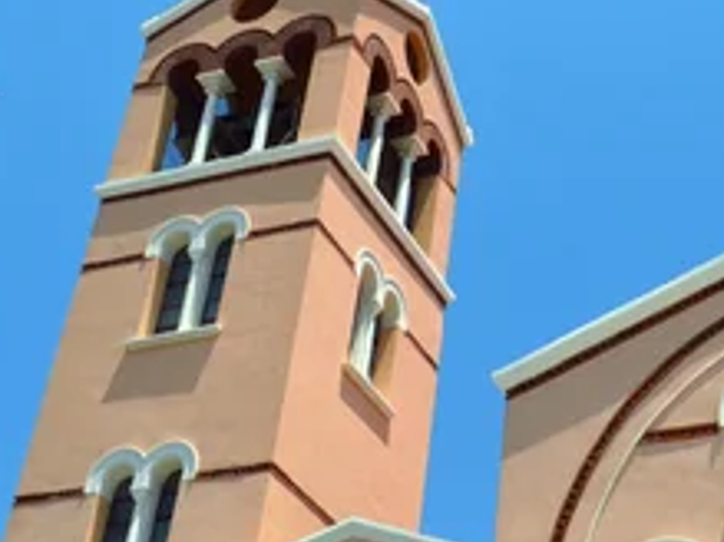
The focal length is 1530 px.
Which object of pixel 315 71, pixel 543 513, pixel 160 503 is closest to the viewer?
pixel 543 513

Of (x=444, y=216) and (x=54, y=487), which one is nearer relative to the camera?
(x=54, y=487)

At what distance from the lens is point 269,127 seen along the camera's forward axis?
23759 millimetres

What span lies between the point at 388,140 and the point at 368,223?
2.71m

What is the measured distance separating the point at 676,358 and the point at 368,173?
921cm

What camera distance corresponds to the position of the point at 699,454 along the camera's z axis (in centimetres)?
1487

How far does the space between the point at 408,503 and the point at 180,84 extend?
7.85 meters

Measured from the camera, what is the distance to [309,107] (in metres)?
23.3

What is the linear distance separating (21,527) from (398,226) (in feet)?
24.1

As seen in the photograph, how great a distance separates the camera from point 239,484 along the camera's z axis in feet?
63.6

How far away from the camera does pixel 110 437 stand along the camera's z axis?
20.8m

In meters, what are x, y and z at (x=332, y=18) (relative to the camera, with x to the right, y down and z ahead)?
(-0.46, -3.98, 24.23)

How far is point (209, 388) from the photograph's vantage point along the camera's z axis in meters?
20.6

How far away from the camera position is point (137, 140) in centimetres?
2457

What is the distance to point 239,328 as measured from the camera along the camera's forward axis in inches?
829

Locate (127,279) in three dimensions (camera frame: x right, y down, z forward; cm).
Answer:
(-340, 12, 2267)

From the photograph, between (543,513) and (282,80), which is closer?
(543,513)

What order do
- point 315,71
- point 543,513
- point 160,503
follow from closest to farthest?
point 543,513, point 160,503, point 315,71

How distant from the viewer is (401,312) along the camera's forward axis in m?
23.7

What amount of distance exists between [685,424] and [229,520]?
6.47m

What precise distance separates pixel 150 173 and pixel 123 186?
46cm

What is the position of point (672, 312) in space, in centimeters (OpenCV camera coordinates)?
(327, 44, 1588)

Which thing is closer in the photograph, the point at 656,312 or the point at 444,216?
the point at 656,312
